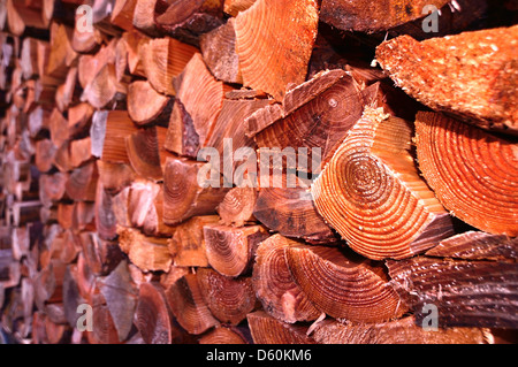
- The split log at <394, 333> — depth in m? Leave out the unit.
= 0.497
